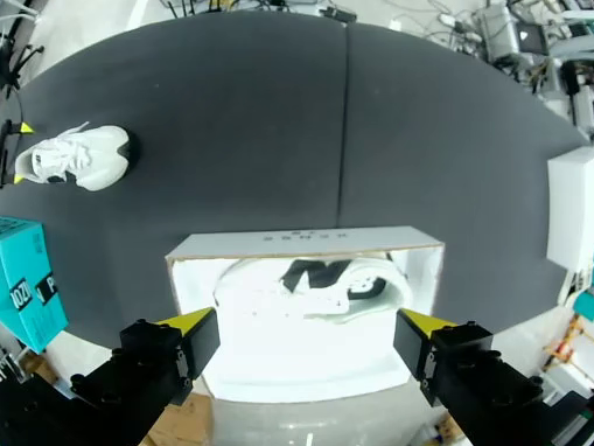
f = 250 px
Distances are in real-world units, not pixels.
Checking: how far is the spot at pixel (x=400, y=376) from the spot at pixel (x=467, y=256)? Round it.

Approximately 28 centimeters.

From the camera, how far is the spot at pixel (x=314, y=194)? Round it.

38 centimeters.

How far is the spot at pixel (x=400, y=376) from me, looking through this camera? Round it.

Around 36 centimeters.

What is the direct line distance between the spot at pixel (x=314, y=194) and the spot at pixel (x=172, y=209)? Round it.

Estimated: 23 centimeters.

is the spot at pixel (x=467, y=256) closer than 20 centimeters to the camera
Reply YES or NO.

NO

Taking depth into account, what's the distance between the spot at pixel (x=392, y=193) and the spot at pixel (x=447, y=243)? Round it.

They're about 16 centimeters apart.

Determine whether the spot at pixel (x=447, y=243) is positioned farther from the camera than the spot at pixel (x=144, y=72). Reply YES or NO.

YES

